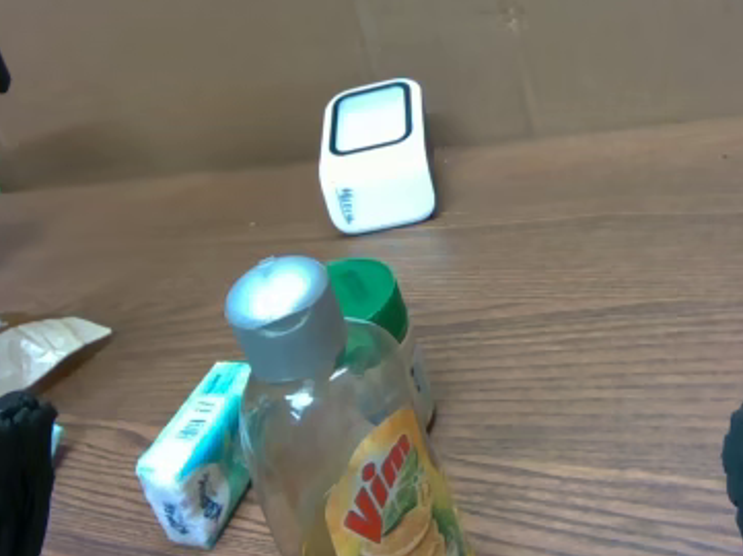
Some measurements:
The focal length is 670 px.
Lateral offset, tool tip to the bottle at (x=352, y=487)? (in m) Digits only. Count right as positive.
-0.017
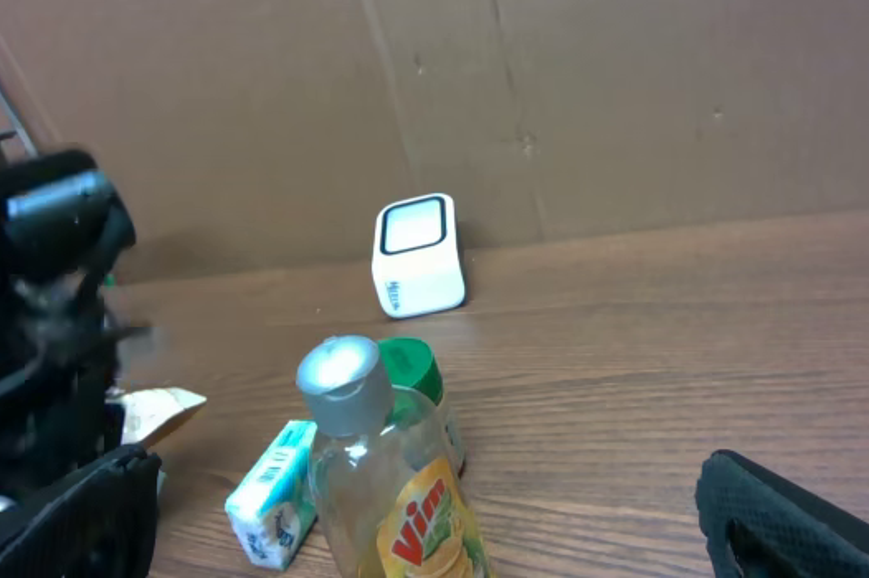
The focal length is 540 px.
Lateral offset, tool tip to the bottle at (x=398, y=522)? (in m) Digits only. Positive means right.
-0.017
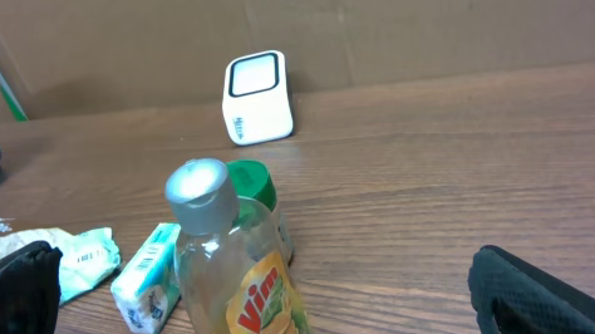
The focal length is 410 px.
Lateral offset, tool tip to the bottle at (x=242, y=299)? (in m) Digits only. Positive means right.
-0.017
